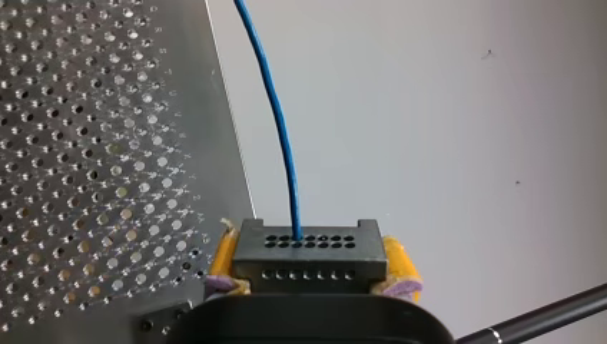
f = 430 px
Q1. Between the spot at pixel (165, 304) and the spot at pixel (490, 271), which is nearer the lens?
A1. The spot at pixel (165, 304).

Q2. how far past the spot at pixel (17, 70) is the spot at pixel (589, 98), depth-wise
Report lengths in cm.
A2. 93.3 cm.

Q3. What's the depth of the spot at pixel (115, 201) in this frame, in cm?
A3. 39.0 cm.

